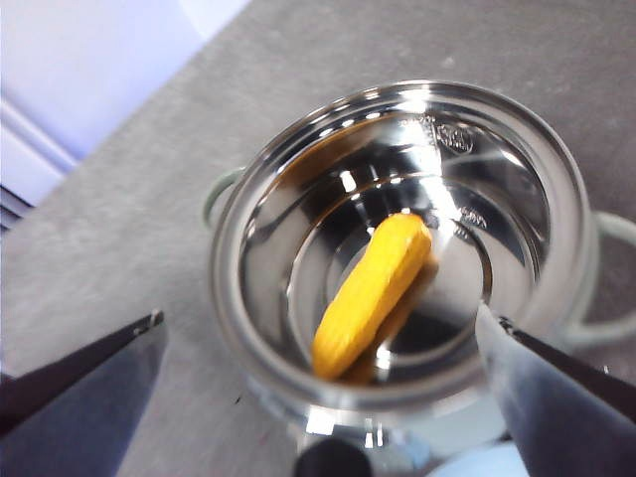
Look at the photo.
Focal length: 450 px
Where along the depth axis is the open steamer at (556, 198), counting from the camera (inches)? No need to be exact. Depth: 10 inches.
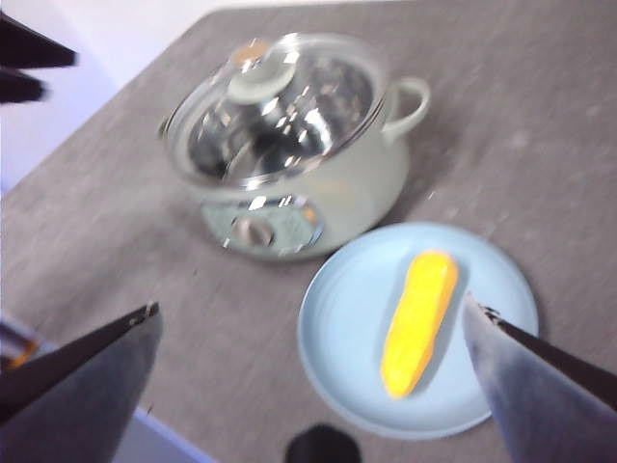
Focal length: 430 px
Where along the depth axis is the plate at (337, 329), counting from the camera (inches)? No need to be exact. Depth: 16 inches.
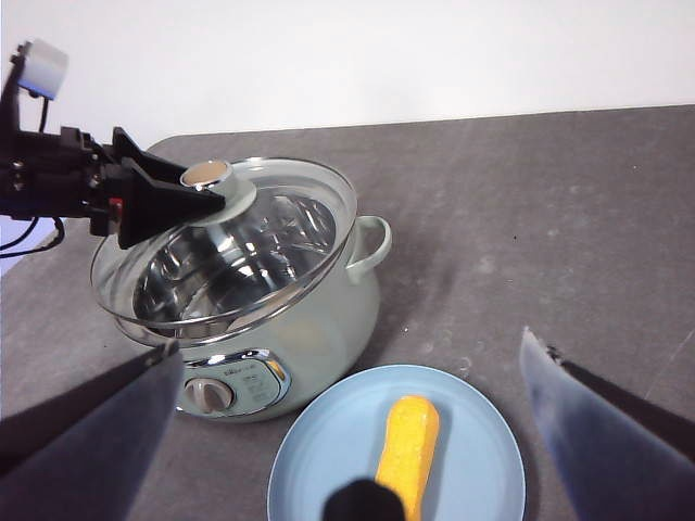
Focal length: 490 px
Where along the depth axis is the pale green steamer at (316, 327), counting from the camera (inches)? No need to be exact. Depth: 16 inches.
